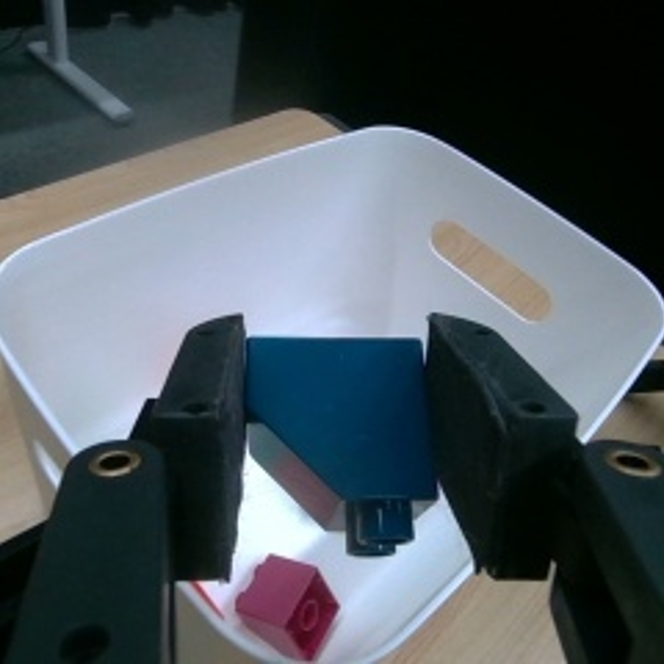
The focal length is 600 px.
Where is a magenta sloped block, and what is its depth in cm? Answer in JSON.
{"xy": [286, 604], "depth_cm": 26.7}
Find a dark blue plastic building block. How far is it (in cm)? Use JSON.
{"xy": [336, 391], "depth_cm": 11.1}
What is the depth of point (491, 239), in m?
0.333
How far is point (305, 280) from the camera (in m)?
0.381
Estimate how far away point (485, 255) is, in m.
0.522
